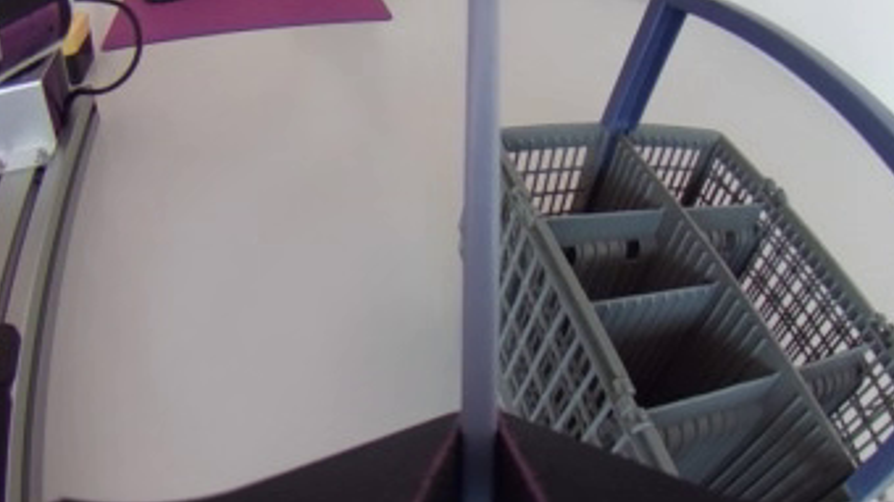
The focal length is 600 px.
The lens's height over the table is 271 millimetres.
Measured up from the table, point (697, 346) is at 84 millimetres.
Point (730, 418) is 101 millimetres above the table.
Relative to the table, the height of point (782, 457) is 95 millimetres.
